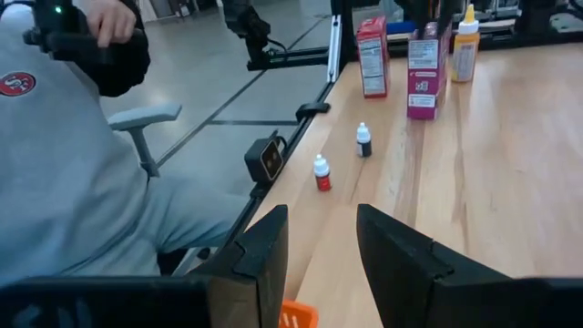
Input: how wide would u say the red carton at (371, 35) is
Round it.
Output: approximately 0.05 m
Input: How long is the red carton at (371, 35) please? Round it.
Output: approximately 0.13 m
Input: What's the range from the camera to the yellow squeeze bottle at (466, 40)? Round it.
Output: approximately 0.47 m
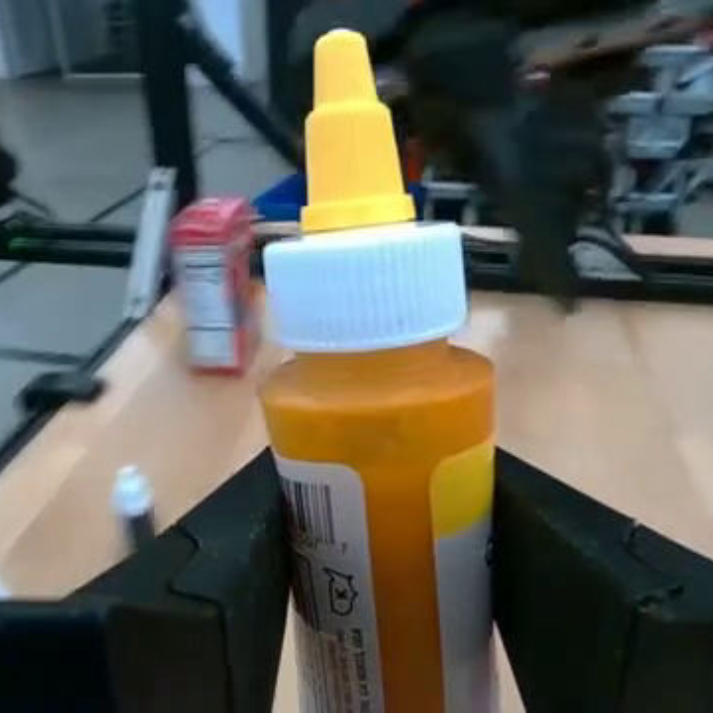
Input: What's the range from the camera to the red carton? Round it.
Output: approximately 0.44 m
